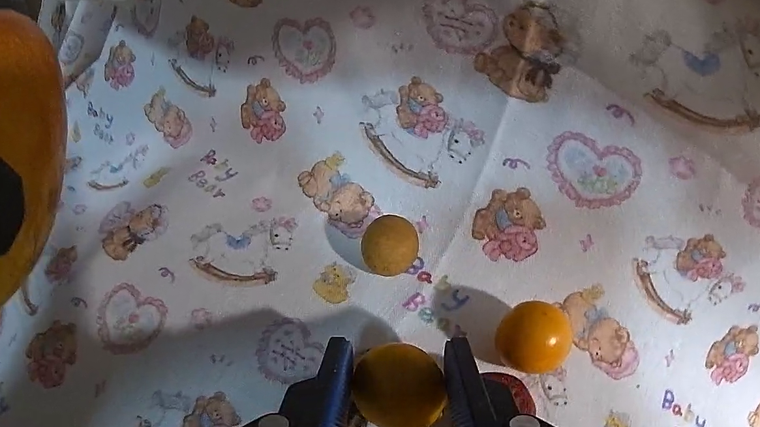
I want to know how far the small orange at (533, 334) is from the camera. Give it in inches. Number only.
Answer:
5.1
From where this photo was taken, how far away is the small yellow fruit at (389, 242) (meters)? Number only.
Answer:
0.156
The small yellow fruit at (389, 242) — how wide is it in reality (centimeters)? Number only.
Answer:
2.3
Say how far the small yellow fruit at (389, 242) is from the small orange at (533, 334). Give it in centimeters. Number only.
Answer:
6.5
